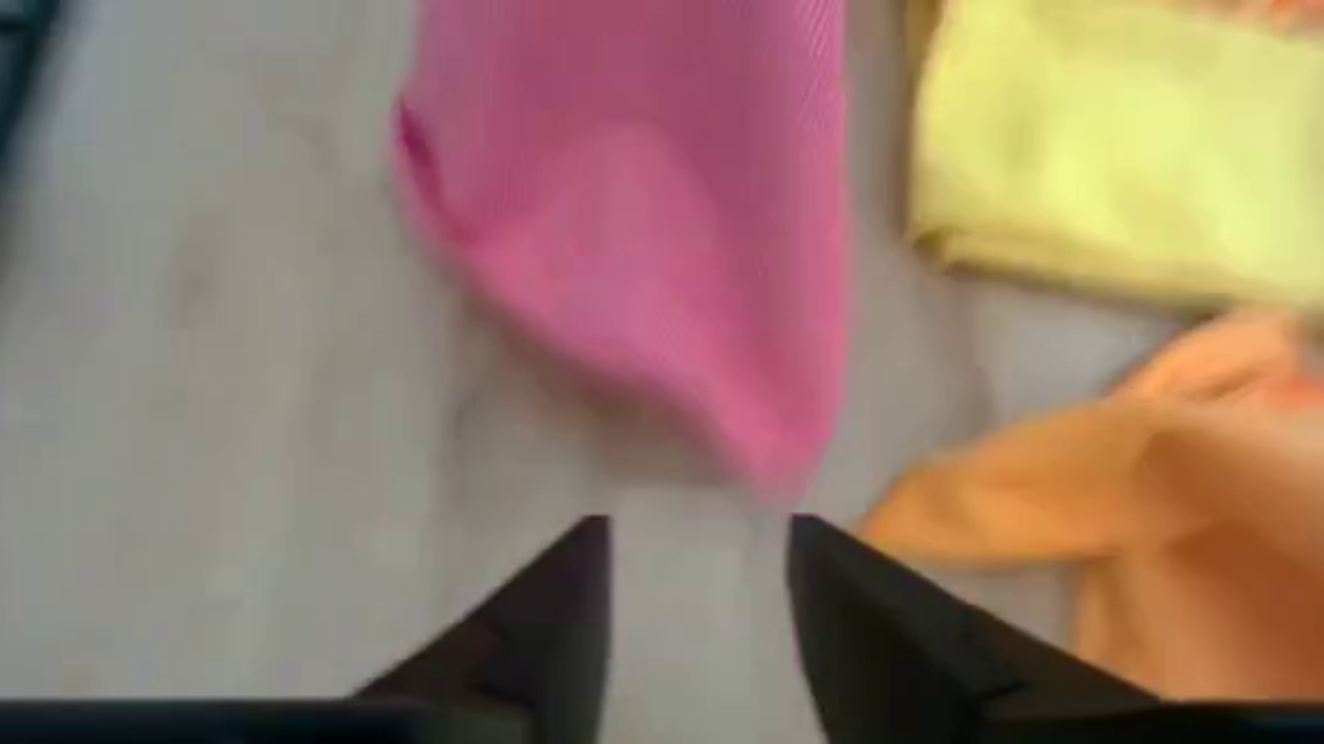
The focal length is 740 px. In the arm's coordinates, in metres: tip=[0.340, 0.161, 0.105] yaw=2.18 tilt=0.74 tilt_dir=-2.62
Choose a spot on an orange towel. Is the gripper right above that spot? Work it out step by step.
Orange towel: pixel (1192, 484)
Spot straight below the gripper: (647, 626)
Offset right in the image ≈ 0.148 m
Offset up in the image ≈ 0.034 m
Image right, in the arm's axes = (cos(yaw), sin(yaw)) = (cos(2.18), sin(2.18)) = (-0.572, 0.820)
Image up, in the arm's axes = (-sin(yaw), cos(yaw)) = (-0.820, -0.572)
Move = offset right * image right + offset up * image up = 0.148 * (-0.572, 0.820) + 0.034 * (-0.820, -0.572) = (-0.113, 0.102) m
New position = tip + move = (0.340, 0.161) + (-0.113, 0.102) = (0.227, 0.263) m
Length of the move = sqrt((-0.113)^2 + 0.102^2) = 0.152 m
Lined up (within 0.02 m)? 0.152 >= 0.02, so no
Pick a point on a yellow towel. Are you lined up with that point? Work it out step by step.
Yellow towel: pixel (1146, 149)
Spot straight below the gripper: (647, 626)
Offset right in the image ≈ 0.199 m
Offset up in the image ≈ 0.183 m
Image right, in the arm's axes = (cos(yaw), sin(yaw)) = (cos(2.18), sin(2.18)) = (-0.572, 0.820)
Image up, in the arm's axes = (-sin(yaw), cos(yaw)) = (-0.820, -0.572)
Move = offset right * image right + offset up * image up = 0.199 * (-0.572, 0.820) + 0.183 * (-0.820, -0.572) = (-0.264, 0.059) m
New position = tip + move = (0.340, 0.161) + (-0.264, 0.059) = (0.076, 0.220) m
Length of the move = sqrt((-0.264)^2 + 0.059^2) = 0.271 m
Lined up (within 0.02 m)? 0.271 >= 0.02, so no
